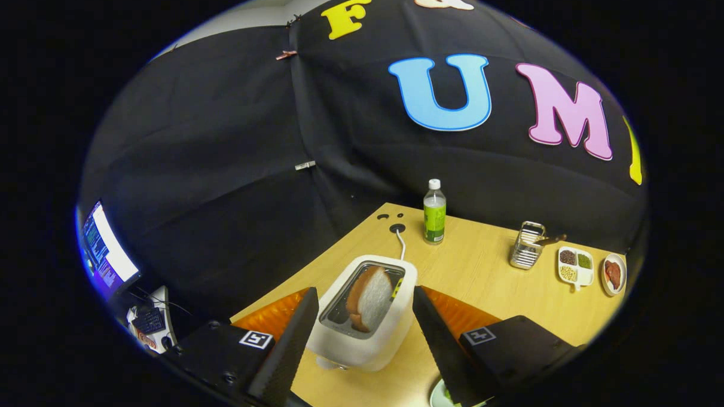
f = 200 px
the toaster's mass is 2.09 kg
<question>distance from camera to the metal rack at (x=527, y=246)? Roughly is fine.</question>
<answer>0.35 m.</answer>
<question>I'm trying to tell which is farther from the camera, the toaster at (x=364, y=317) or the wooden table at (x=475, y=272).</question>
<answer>The wooden table.</answer>
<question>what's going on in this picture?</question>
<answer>a gripper is held over a light wooden table with a white toaster holding bread, a bottle and some small dishes, in front of a black curtain with colourful letters on it.</answer>
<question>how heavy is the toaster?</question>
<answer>the toaster's mass is 2.09 kg.</answer>
